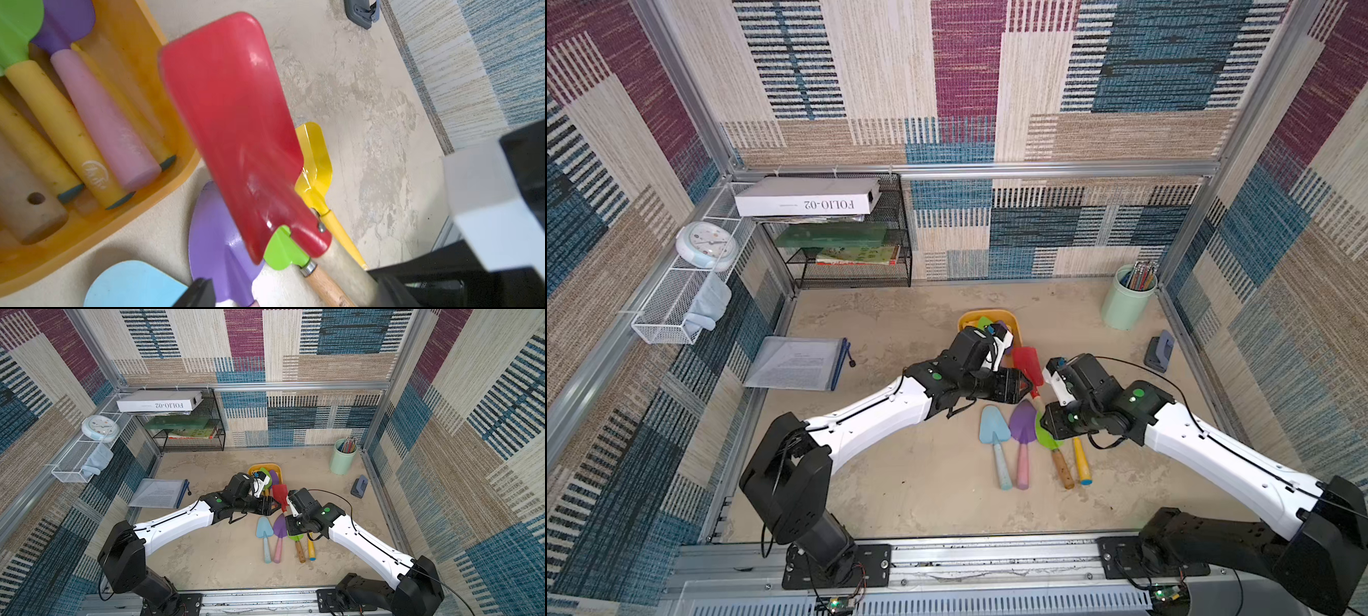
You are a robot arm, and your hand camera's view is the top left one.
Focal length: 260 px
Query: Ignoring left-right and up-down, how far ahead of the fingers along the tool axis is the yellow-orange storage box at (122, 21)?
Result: That'd be 6.0 inches.
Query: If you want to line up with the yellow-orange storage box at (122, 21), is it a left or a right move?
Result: Left!
